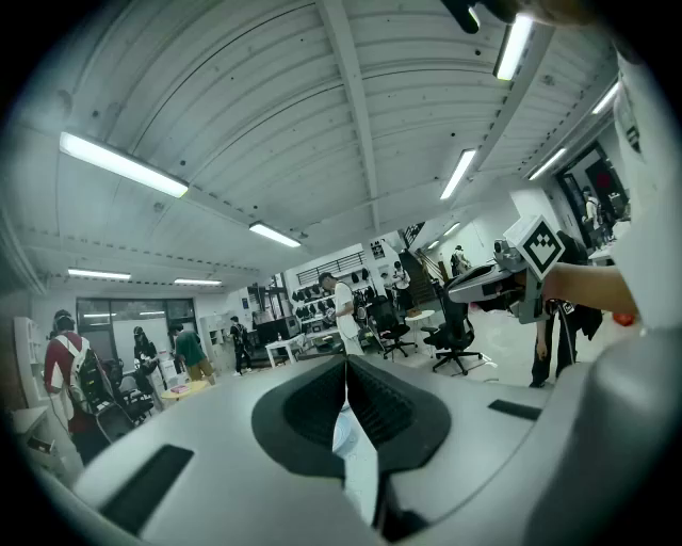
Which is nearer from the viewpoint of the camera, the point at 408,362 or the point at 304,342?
the point at 408,362

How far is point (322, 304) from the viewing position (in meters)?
3.872

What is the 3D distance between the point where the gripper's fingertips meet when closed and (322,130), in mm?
1975

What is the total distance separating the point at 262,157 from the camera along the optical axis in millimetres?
1403

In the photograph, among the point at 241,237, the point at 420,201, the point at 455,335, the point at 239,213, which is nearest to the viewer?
the point at 455,335

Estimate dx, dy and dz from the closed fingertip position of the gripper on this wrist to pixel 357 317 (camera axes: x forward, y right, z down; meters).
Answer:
(1.906, 0.156, 0.484)

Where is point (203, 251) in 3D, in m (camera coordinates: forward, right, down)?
(2.634, -2.867, -0.489)

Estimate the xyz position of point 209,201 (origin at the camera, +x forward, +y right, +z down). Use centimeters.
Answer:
(151.5, -163.8, -90.1)

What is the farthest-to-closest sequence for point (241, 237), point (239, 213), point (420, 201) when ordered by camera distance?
1. point (420, 201)
2. point (241, 237)
3. point (239, 213)

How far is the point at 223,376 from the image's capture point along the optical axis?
11.150 feet

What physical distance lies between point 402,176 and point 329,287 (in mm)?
2185

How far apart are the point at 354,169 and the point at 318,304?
117.91 inches

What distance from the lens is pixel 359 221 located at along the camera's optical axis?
3.724 meters

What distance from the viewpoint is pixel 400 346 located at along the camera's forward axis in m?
2.811

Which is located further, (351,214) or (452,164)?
(351,214)

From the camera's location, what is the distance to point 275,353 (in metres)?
3.494

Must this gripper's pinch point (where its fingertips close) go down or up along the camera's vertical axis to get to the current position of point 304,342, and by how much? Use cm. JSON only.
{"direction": "down", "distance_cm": 156.2}

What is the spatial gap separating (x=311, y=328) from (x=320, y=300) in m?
0.809

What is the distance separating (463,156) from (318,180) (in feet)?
6.407

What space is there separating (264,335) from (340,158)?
366.0 centimetres

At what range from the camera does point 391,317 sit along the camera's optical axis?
326.0 cm

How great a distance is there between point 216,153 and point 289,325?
3229mm

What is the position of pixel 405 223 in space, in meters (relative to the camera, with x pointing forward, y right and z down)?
(4.114, 1.647, -1.408)

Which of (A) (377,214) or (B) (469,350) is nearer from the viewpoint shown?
(B) (469,350)

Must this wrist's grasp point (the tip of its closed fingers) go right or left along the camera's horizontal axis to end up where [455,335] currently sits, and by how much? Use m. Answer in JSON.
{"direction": "right", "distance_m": 1.288}

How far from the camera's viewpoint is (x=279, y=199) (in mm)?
2196

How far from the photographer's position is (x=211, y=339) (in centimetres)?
379.5
